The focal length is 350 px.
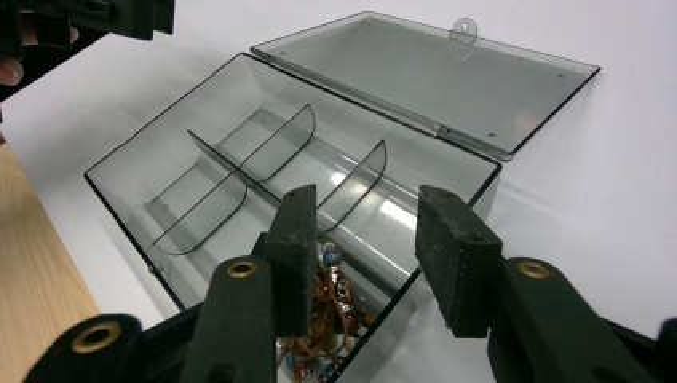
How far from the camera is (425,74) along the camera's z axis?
9.57 inches

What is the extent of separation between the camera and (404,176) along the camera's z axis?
19.4cm

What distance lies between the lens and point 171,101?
11.94 inches

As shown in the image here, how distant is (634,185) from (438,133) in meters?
0.102

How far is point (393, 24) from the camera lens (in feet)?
0.940

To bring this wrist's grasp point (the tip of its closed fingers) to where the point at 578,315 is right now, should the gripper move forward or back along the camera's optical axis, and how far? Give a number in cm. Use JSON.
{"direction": "back", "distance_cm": 6.0}

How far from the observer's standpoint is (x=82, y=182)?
26.8cm

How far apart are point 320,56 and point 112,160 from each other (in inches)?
6.34

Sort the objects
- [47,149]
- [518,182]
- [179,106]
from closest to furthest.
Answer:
[518,182]
[179,106]
[47,149]

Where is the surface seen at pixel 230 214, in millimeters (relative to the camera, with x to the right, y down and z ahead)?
(-65, 14, 210)

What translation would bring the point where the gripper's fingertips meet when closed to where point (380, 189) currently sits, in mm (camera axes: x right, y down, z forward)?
(15, -8, 84)

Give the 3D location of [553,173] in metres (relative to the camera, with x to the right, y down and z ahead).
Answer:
(0.111, -0.009, 0.178)

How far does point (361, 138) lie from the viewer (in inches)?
7.79

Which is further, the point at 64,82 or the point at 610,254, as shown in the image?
the point at 64,82

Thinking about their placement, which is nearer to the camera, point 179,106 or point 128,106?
point 179,106

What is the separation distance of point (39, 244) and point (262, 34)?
0.847 ft

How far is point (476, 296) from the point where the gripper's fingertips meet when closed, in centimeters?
5.3

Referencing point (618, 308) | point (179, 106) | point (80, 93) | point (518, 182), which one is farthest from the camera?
point (80, 93)

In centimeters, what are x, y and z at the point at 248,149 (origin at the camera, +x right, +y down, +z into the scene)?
(-6.2, -2.9, 24.0)

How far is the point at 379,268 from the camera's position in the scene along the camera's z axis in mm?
170

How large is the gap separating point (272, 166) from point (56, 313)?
6.88 inches

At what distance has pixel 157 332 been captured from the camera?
5.9cm

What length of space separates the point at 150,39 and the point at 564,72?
0.249 metres

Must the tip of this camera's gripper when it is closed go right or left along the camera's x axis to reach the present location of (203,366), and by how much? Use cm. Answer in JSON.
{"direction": "left", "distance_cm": 2.6}

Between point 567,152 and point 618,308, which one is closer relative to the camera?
point 618,308

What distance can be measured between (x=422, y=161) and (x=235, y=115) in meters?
0.145

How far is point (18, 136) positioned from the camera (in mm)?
332
